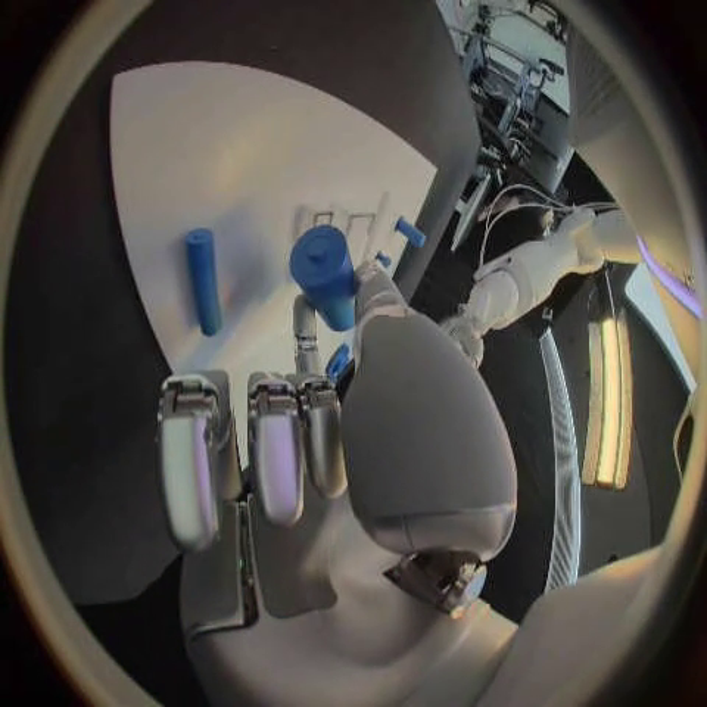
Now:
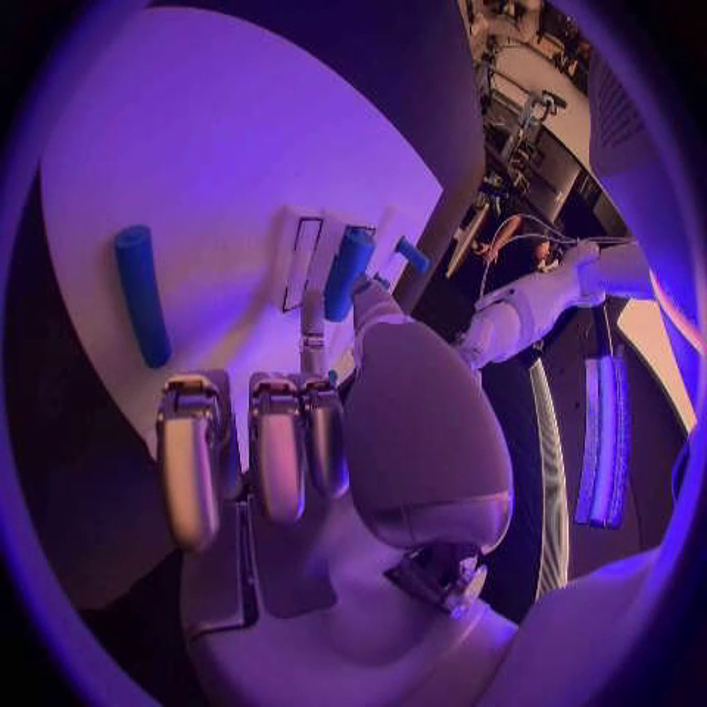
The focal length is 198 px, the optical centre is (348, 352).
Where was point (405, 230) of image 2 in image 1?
[403, 211]
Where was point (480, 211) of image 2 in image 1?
[482, 182]
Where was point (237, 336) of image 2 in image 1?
[268, 310]
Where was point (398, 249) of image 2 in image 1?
[397, 229]
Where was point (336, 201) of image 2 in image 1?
[342, 195]
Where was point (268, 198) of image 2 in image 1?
[291, 200]
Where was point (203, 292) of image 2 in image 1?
[245, 275]
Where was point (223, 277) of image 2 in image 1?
[259, 263]
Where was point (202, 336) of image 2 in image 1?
[242, 311]
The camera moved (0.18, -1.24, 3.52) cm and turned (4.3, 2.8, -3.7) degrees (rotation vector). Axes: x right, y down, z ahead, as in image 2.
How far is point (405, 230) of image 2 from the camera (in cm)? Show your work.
In image 1: (403, 211)
Lens distortion: too large to triangulate
Depth ≈ 24.1 cm
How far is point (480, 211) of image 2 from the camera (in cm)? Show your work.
In image 1: (482, 182)
Lens distortion: too large to triangulate
Depth ≈ 123.5 cm
